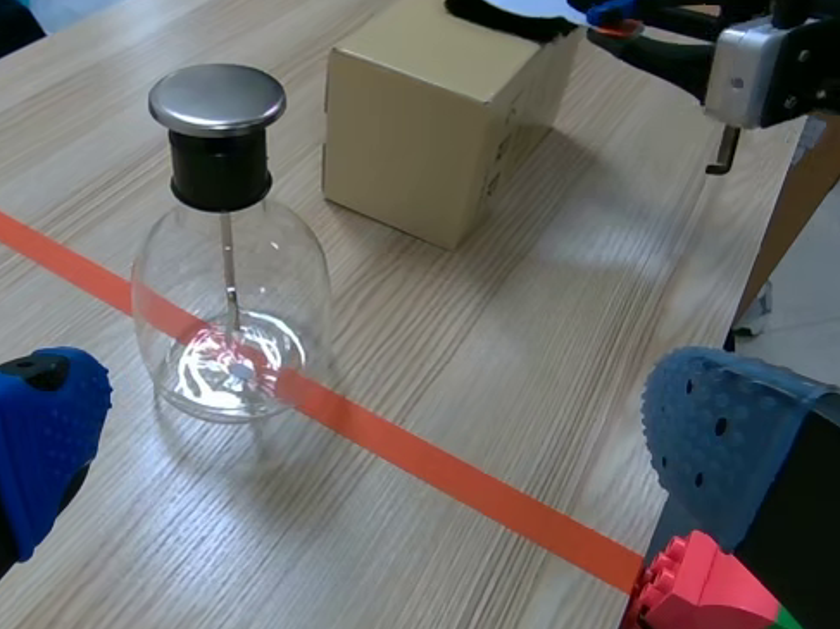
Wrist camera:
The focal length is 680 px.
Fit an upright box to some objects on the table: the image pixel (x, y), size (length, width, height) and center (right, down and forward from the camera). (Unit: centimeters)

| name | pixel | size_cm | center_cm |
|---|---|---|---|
| clear glass pump bottle | [231, 286] | [8.4, 5.3, 15.6] | [-8.1, -1.6, 28.3] |

